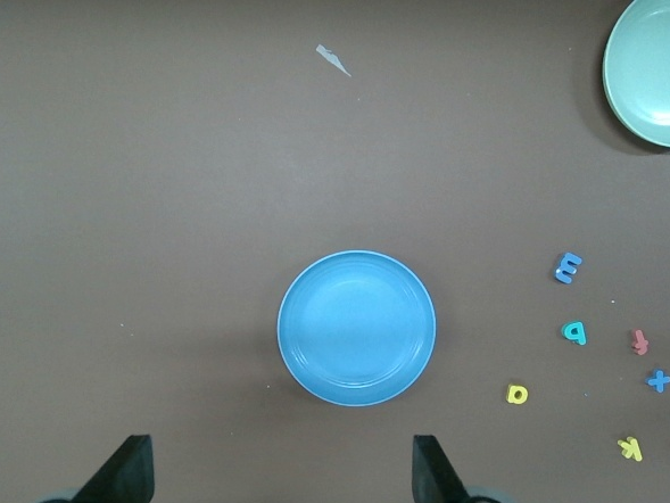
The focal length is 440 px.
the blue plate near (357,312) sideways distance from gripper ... right by 0.07 meters
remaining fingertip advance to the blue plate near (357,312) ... 0.40 meters
